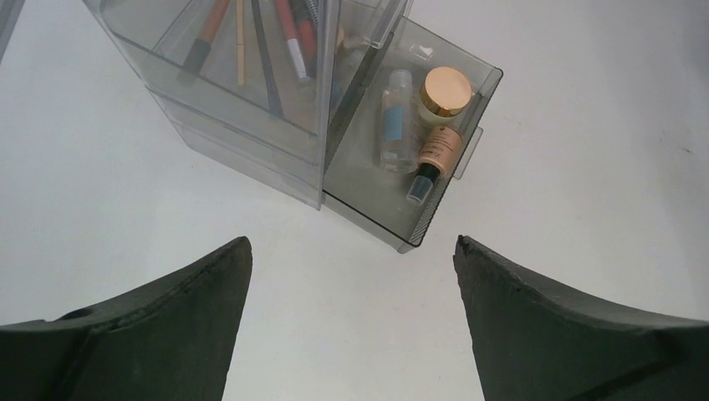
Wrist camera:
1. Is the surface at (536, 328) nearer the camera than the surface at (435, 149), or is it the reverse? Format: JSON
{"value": "surface at (536, 328)"}
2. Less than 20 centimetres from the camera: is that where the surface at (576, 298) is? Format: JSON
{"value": true}
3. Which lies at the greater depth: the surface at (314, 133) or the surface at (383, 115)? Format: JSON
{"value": "surface at (383, 115)"}
